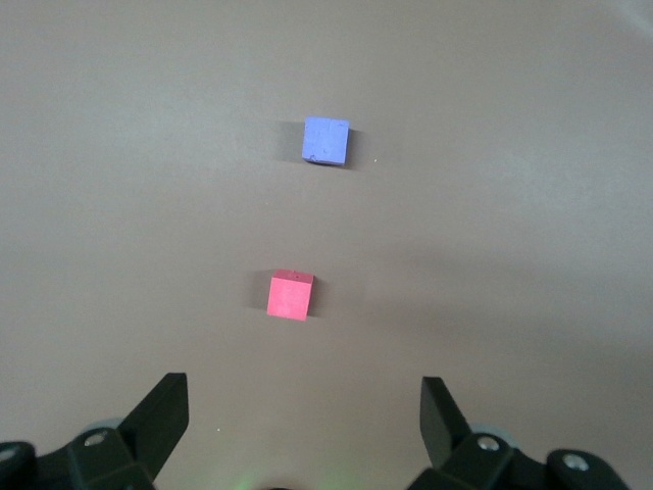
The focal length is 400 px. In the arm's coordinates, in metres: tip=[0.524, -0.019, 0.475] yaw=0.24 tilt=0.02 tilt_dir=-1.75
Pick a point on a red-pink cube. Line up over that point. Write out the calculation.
Red-pink cube: at (291, 286)
Going straight down, the gripper lands at: (326, 256)
Gap right in the image ≈ -0.052 m
Gap up in the image ≈ -0.038 m
Image right, in the arm's axes = (cos(yaw), sin(yaw)) = (cos(0.24), sin(0.24)) = (0.971, 0.238)
Image up, in the arm's axes = (-sin(yaw), cos(yaw)) = (-0.238, 0.971)
Move = gap right × image right + gap up × image up = -0.052 × (0.971, 0.238) + (-0.038) × (-0.238, 0.971) = (-0.041, -0.049) m
New position = tip + move = (0.524, -0.019) + (-0.041, -0.049) = (0.483, -0.068) m
Distance to move = √((-0.041)² + (-0.049)²) = 0.064 m
Lined up to begin with (within 0.02 m)? 0.064 ≥ 0.02, so no
